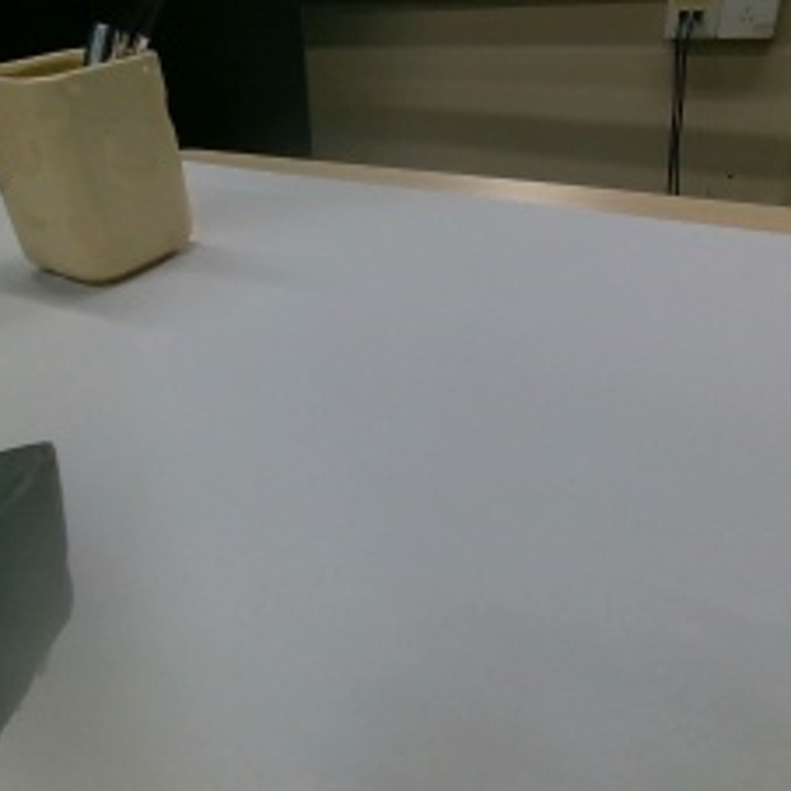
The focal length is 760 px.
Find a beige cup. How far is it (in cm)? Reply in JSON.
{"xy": [71, 120], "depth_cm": 36.8}
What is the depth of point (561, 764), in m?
0.161
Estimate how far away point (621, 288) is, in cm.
34.7
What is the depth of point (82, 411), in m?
0.306
